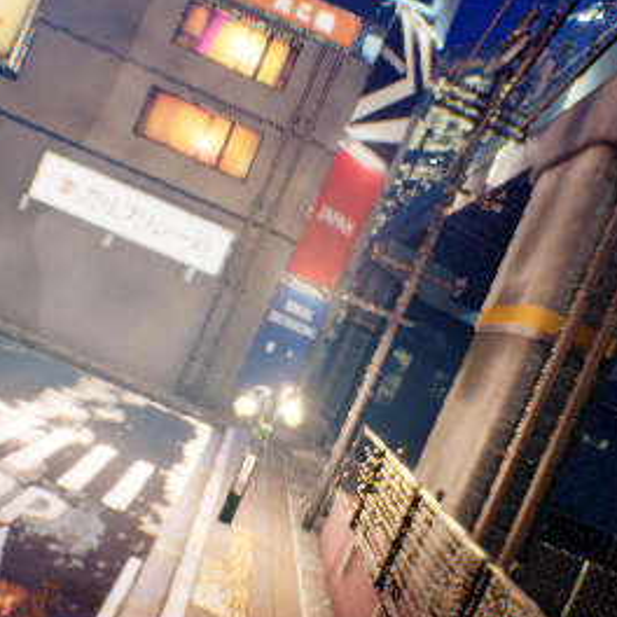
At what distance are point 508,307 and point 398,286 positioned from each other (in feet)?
84.1

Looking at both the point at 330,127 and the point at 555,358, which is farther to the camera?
the point at 330,127

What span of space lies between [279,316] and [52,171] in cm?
817

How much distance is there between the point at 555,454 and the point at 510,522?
1338 millimetres

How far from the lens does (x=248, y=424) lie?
75.4ft

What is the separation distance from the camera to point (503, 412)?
11.9 m

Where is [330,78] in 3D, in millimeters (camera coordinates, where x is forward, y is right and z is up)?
(23001, 667, 6886)

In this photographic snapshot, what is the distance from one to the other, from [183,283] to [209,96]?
5757 mm

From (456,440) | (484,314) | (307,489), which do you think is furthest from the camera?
(307,489)

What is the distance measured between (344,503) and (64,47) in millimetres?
17892

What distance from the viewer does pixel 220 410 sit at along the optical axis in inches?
921

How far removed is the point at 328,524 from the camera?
12.4m

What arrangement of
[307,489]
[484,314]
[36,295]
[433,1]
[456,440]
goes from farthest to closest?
[433,1] → [36,295] → [307,489] → [484,314] → [456,440]

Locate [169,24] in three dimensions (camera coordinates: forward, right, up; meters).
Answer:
(23.14, -4.23, 8.56)

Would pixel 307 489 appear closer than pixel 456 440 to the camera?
No

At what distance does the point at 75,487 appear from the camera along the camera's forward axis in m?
10.9

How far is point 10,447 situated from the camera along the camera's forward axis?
11.5 m

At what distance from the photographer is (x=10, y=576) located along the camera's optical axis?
7.40 meters

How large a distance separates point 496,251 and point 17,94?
700 inches

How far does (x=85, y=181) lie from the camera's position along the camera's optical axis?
22674 millimetres

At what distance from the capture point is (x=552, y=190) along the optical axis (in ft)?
44.5

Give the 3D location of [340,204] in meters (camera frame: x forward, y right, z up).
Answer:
(24.49, 1.02, 3.31)
